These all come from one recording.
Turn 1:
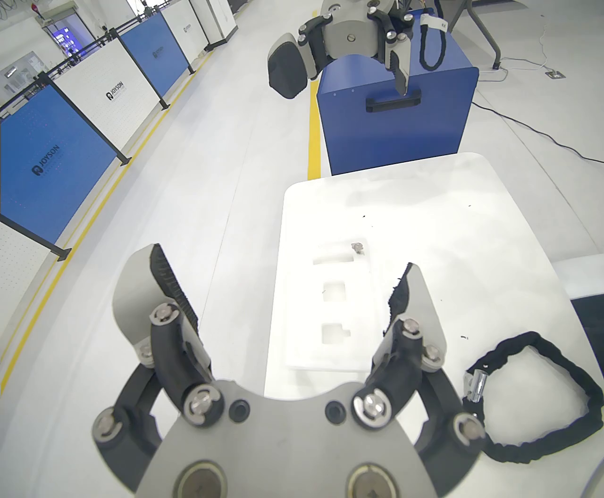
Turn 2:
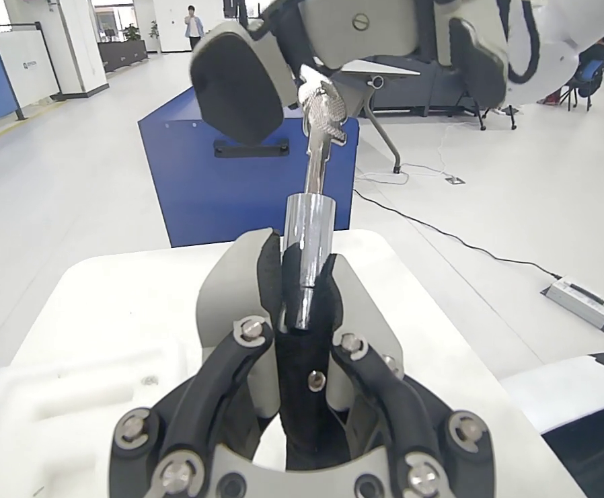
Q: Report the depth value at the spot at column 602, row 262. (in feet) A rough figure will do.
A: roughly 5 feet
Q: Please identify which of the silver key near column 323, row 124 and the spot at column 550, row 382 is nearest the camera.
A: the silver key near column 323, row 124
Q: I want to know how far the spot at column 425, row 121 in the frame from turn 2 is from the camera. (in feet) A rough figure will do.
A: roughly 14 feet
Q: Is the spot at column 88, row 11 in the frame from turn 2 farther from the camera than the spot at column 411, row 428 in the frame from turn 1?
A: yes
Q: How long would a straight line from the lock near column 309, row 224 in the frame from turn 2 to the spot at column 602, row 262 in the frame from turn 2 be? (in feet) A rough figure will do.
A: roughly 7 feet
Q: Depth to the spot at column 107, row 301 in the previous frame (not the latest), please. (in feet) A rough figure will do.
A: roughly 5 feet
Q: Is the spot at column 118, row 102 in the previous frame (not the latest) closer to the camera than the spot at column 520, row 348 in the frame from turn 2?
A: no
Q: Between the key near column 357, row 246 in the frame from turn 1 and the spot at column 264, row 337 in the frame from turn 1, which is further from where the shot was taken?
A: the spot at column 264, row 337 in the frame from turn 1
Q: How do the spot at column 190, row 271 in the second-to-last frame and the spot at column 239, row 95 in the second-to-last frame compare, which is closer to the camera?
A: the spot at column 190, row 271 in the second-to-last frame
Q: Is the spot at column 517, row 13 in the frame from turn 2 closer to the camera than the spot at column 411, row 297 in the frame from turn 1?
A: no
